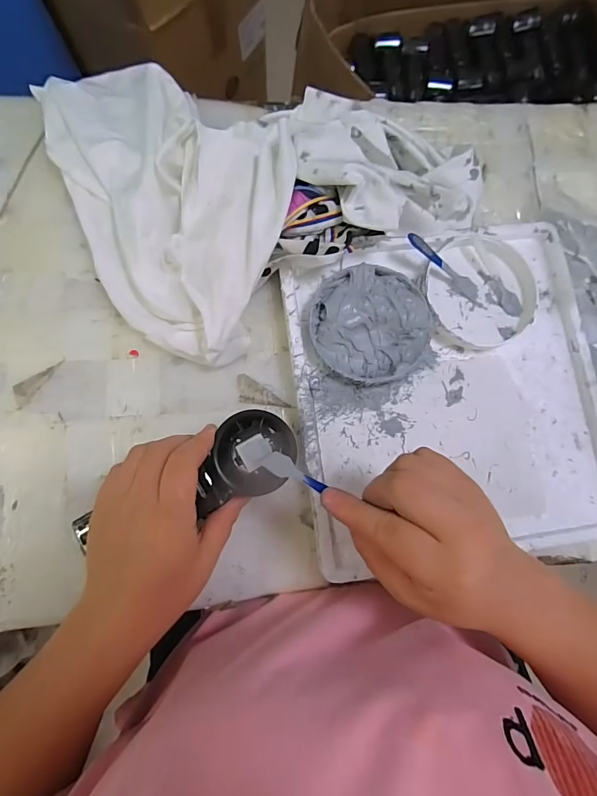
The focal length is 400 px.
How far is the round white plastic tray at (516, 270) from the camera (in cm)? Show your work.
Opposite edges: (479, 234), (479, 352)
Physical size ≈ 10.1 cm
Size in the image = 352 - 234 = 118 px
Distance from the camera = focal length · physical size / size in the image = 400 · 10.1 / 118 = 34.2 cm
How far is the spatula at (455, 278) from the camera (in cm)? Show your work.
Opposite edges: (407, 237), (477, 298)
Physical size ≈ 7.9 cm
Size in the image = √((477 - 407)² + (298 - 237)²) = 93 px
Distance from the camera = focal length · physical size / size in the image = 400 · 7.9 / 93 = 34.0 cm
